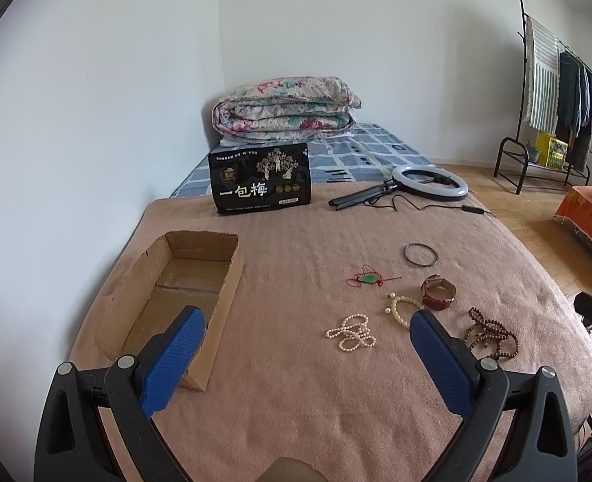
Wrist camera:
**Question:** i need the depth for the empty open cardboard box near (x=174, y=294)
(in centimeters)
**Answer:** 38.3 centimetres.

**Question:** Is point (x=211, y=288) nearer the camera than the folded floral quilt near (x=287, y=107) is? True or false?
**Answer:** true

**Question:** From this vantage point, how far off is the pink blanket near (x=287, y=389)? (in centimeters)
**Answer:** 26.1 centimetres.

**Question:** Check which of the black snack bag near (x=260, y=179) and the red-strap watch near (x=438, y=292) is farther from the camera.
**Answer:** The black snack bag.

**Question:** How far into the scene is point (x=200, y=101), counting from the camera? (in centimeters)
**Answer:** Approximately 102.1 centimetres.

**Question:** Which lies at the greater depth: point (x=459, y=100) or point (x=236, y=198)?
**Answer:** Point (x=459, y=100) is further.

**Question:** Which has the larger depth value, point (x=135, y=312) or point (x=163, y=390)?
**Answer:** Farther: point (x=135, y=312)

